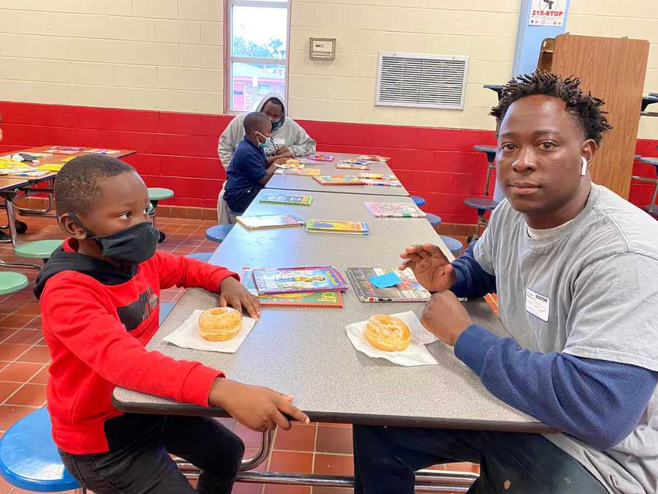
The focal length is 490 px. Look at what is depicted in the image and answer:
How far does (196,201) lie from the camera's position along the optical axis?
18.7ft

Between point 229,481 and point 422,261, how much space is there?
93cm

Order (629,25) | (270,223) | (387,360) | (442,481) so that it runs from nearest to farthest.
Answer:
(387,360) → (442,481) → (270,223) → (629,25)

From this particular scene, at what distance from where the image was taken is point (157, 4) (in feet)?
16.7

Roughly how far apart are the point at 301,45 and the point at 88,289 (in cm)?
464

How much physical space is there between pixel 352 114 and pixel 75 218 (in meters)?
4.50

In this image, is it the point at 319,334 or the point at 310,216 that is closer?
the point at 319,334

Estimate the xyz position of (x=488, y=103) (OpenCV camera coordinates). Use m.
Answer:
(1.72, -1.54, 5.27)

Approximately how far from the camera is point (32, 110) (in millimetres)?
5383

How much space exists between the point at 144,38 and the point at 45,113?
4.55 ft

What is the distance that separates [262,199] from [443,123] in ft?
10.7

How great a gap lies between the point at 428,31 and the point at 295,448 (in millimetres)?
4507

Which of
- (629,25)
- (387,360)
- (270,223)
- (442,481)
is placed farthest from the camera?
(629,25)

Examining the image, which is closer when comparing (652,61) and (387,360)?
(387,360)

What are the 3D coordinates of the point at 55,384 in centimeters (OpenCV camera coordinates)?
(-66, 33, 117)

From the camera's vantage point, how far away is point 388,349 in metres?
1.18

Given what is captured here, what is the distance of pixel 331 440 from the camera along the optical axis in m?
2.21

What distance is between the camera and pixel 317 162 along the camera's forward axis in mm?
4367

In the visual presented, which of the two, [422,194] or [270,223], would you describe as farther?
[422,194]

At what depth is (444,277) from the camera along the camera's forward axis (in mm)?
1573

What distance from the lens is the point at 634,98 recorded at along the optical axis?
273 cm

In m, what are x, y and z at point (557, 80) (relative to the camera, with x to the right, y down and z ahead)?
(0.57, -0.42, 1.22)

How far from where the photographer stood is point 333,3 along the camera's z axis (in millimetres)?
5051
